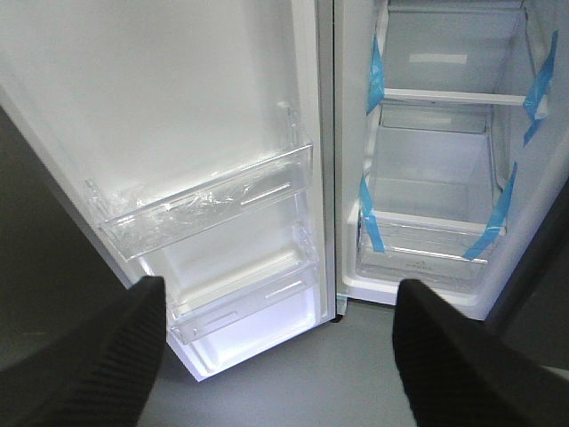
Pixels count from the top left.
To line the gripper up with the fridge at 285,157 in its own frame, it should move 5 millimeters to the right and 81 millimeters down.
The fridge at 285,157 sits 444 millimeters from the gripper's fingertips.
